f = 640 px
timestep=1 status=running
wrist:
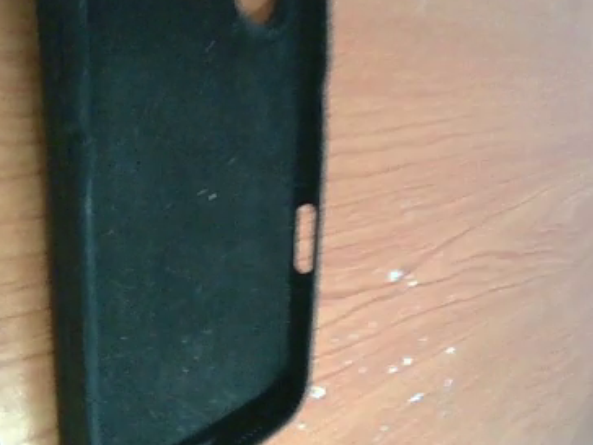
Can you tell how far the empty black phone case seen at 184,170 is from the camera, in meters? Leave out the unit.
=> 0.143
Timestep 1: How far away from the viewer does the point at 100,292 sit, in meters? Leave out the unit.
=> 0.130
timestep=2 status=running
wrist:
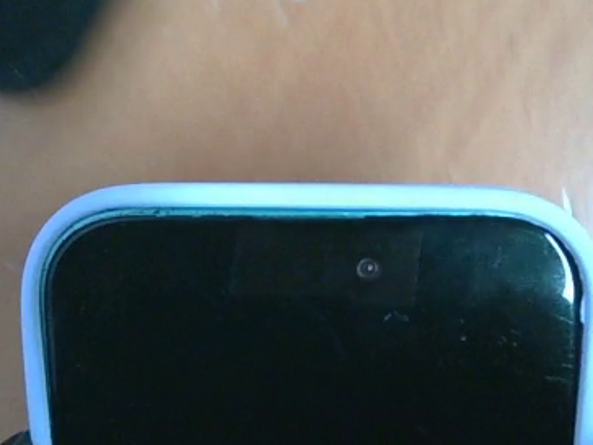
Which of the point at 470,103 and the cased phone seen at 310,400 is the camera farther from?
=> point at 470,103
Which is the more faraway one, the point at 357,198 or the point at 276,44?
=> point at 276,44
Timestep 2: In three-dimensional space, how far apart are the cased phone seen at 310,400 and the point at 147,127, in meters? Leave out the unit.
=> 0.072
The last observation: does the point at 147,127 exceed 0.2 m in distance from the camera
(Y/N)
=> N
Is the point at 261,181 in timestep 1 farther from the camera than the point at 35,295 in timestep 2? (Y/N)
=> Y
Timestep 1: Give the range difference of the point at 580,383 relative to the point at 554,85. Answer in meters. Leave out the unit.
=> 0.196
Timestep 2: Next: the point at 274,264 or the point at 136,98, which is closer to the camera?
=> point at 274,264
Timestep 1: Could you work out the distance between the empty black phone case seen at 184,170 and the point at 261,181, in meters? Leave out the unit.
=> 0.025
